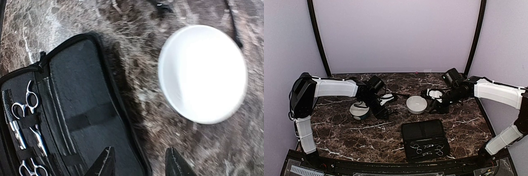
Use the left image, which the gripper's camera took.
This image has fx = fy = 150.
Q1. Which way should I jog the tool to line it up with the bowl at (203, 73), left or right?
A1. Right.

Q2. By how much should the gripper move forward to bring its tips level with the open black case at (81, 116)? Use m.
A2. 0.084 m.

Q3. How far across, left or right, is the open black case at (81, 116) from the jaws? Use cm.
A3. 7.7 cm to the left.

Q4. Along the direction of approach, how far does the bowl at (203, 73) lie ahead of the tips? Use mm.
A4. 88 mm.

